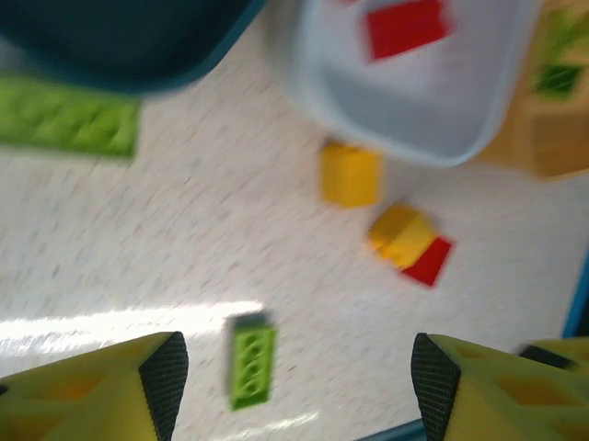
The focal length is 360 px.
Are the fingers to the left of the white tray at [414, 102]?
Yep
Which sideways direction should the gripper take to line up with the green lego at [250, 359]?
Left
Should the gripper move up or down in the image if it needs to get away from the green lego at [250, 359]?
Up
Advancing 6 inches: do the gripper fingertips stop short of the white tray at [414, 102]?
Yep
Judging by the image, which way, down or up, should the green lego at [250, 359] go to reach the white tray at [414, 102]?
Up
